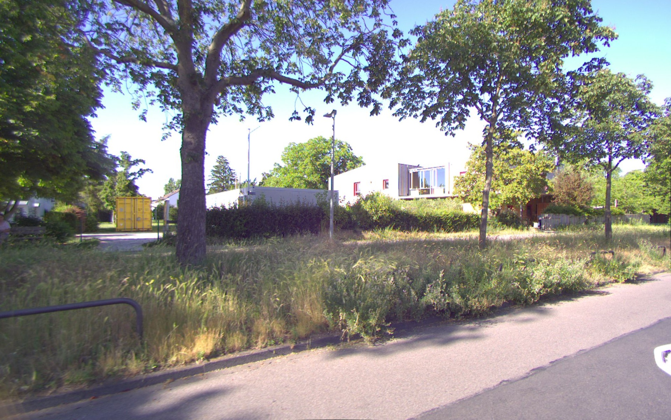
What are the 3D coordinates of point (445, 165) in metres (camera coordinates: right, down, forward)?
(12.82, -5.44, 40.95)

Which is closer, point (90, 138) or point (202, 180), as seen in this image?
point (202, 180)

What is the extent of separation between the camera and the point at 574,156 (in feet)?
49.0

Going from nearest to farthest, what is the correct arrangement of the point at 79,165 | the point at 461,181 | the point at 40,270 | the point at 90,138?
1. the point at 40,270
2. the point at 79,165
3. the point at 90,138
4. the point at 461,181

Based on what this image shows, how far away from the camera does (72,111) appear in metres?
11.4

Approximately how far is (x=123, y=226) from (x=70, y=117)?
52.3 feet

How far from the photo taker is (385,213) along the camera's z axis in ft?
64.9

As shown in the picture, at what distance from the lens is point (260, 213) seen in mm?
16107

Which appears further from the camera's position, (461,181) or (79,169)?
(461,181)

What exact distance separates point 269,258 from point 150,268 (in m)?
2.03

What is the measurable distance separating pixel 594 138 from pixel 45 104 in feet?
64.2

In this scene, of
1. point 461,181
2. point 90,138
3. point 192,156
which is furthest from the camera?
point 461,181

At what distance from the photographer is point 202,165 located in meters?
6.40

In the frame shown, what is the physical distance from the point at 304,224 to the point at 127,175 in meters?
40.9

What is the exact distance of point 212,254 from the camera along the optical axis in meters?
6.36

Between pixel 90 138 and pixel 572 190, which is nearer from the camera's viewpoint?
pixel 90 138

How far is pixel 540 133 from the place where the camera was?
1118 cm

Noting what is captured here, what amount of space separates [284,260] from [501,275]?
3.92m

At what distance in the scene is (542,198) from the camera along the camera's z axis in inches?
1643

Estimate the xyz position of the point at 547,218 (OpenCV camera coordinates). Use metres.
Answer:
(18.40, 0.50, 30.21)

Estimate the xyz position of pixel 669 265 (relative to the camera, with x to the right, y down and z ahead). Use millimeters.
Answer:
(10596, 1636, 11006)

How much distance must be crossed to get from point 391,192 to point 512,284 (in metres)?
39.1

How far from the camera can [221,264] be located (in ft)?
20.1
